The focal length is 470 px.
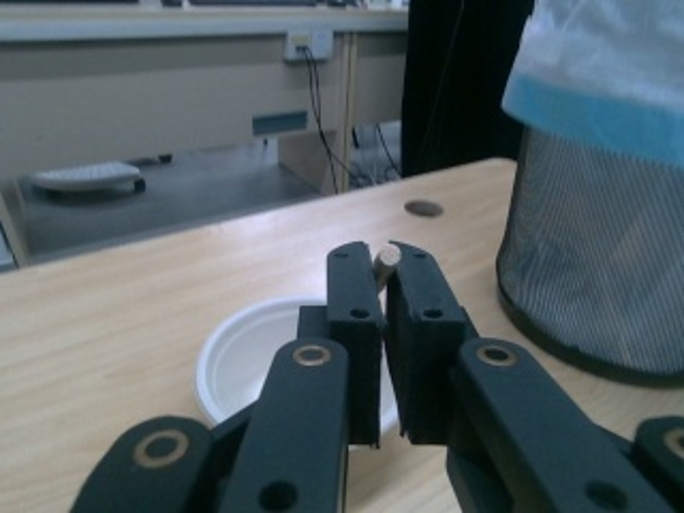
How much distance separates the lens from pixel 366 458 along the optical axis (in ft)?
0.908

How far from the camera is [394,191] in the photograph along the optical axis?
62.3 cm

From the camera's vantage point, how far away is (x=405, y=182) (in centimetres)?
65.0

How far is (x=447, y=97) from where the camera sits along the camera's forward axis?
1513 millimetres

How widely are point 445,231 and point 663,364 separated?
25.0 centimetres

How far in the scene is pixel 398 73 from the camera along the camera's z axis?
1803 mm

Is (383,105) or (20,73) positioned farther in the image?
(383,105)

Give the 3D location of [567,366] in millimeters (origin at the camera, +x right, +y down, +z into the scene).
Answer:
(169, 83, 351)

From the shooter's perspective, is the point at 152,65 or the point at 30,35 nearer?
the point at 30,35

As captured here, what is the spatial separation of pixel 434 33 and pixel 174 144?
0.886 meters

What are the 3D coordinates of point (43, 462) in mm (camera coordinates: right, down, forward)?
(-172, 119, 260)

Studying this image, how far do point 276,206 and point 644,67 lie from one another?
1724mm

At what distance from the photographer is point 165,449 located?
0.056 m

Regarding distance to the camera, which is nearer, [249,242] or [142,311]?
[142,311]

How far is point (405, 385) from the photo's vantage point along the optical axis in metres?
0.085

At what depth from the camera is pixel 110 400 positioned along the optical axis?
30.0 cm

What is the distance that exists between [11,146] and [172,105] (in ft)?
1.474
